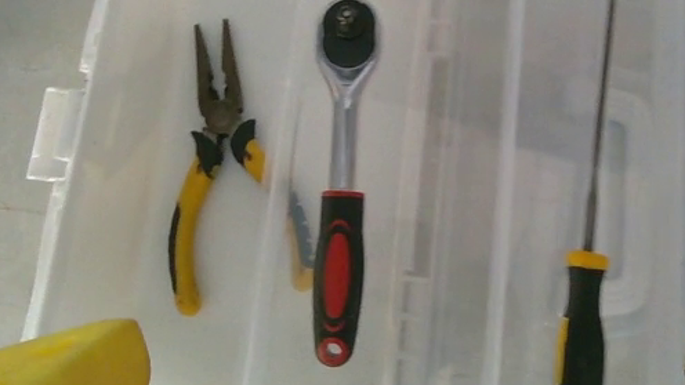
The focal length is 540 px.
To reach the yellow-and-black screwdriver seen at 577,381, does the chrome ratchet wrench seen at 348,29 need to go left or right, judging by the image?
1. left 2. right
2
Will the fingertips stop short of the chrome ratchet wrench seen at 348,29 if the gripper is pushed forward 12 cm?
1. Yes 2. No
1
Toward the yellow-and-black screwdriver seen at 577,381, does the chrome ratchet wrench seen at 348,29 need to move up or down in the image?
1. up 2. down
2
